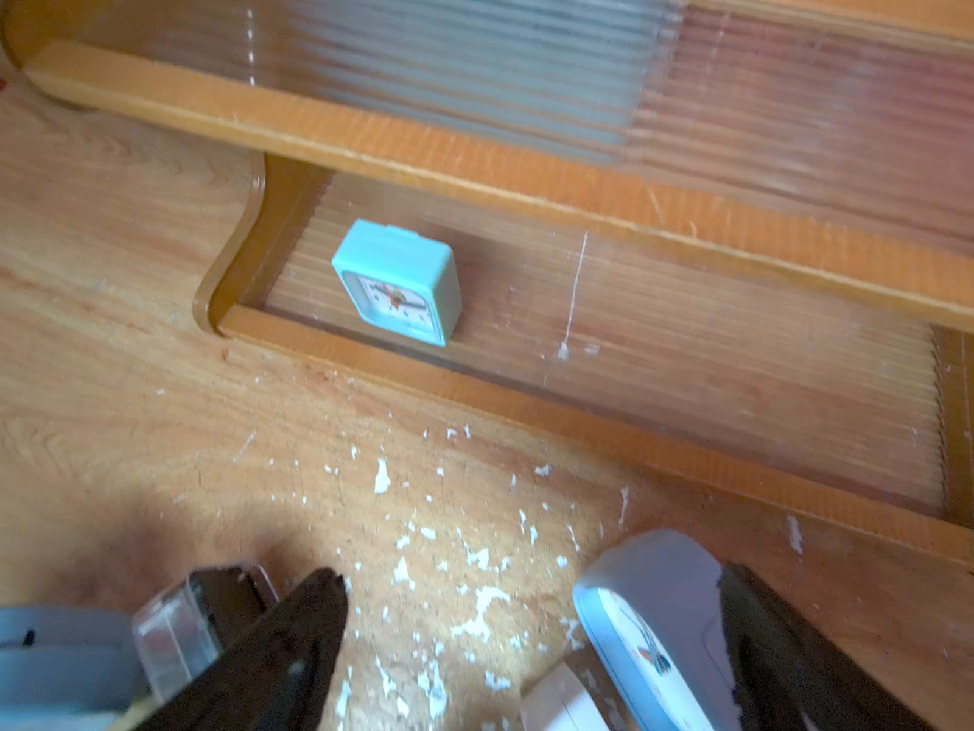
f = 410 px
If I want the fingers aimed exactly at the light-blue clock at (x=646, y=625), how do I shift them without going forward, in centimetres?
right 4.4 centimeters, then down 6.9 centimeters

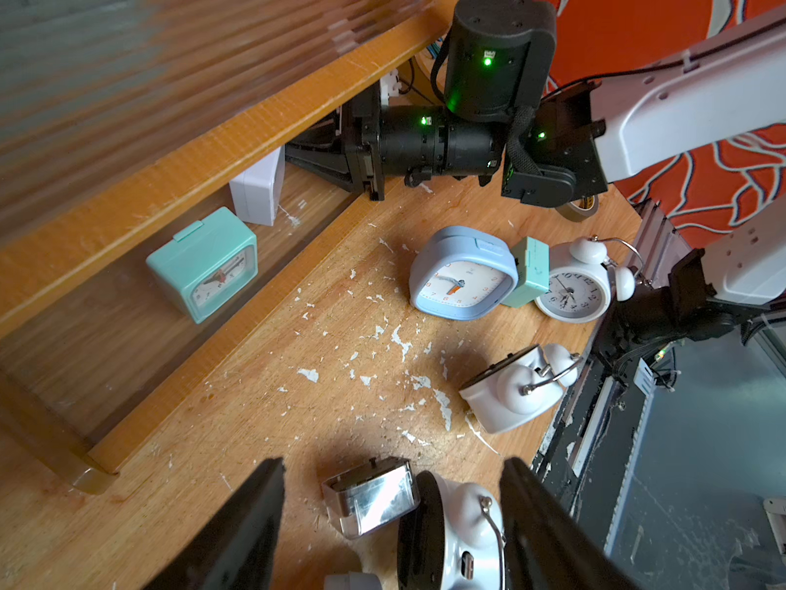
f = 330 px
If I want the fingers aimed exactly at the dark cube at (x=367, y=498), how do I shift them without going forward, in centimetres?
left 1.4 centimeters, then down 13.3 centimeters

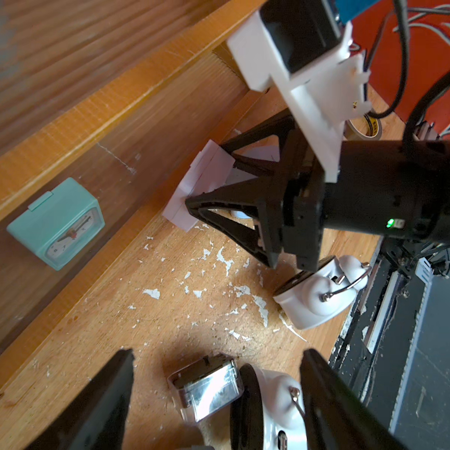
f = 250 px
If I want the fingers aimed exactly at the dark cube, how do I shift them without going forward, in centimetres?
left 0.6 centimeters, then down 13.2 centimeters

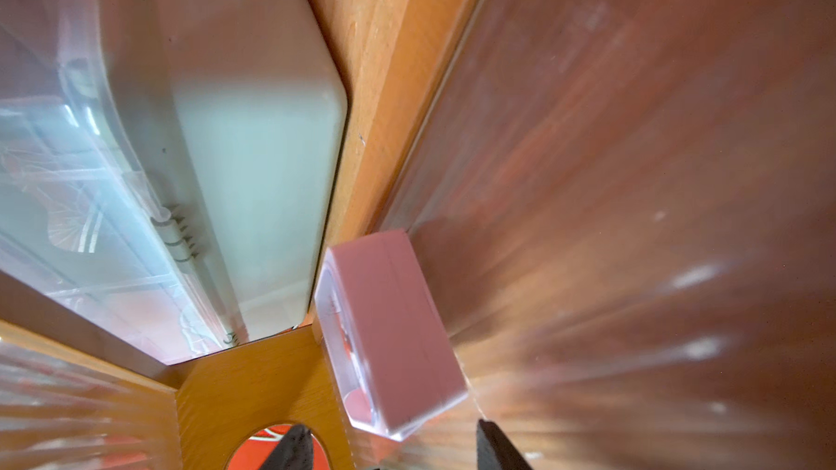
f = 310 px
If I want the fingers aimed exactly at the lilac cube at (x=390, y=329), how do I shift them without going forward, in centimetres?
left 0.1 centimeters, then up 2.6 centimeters

